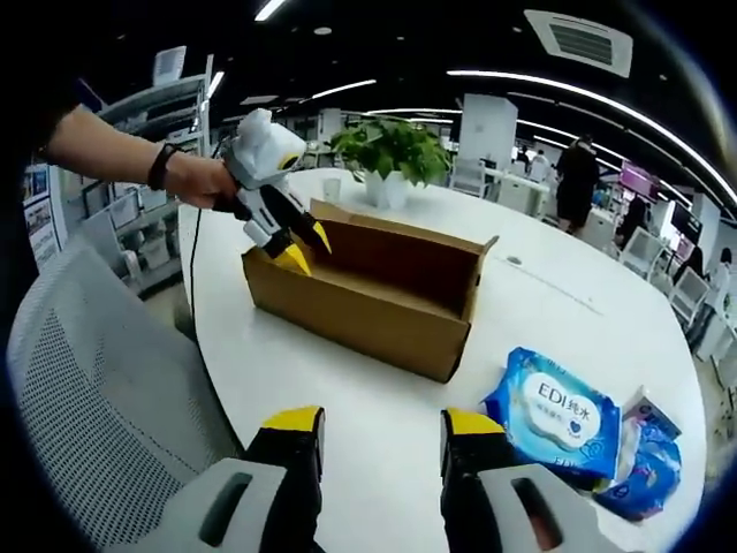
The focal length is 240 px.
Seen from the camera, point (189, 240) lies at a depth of 564 mm.
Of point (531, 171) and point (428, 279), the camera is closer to point (428, 279).
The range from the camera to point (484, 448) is 67 mm.
